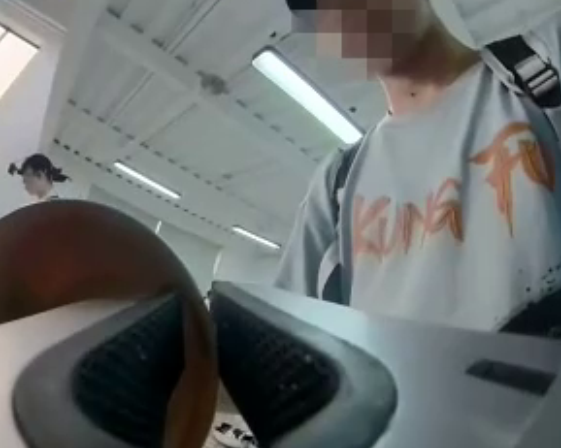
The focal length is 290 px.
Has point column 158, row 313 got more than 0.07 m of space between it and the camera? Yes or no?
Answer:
Yes.
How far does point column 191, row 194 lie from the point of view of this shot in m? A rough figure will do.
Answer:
4.3 m.
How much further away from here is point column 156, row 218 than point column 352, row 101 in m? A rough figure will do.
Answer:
2.1 m.
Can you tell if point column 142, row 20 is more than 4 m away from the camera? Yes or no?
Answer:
No.
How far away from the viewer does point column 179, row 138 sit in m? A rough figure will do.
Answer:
3.3 m.
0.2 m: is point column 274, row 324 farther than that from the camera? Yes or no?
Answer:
No.
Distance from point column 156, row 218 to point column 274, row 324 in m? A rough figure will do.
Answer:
4.9 m.
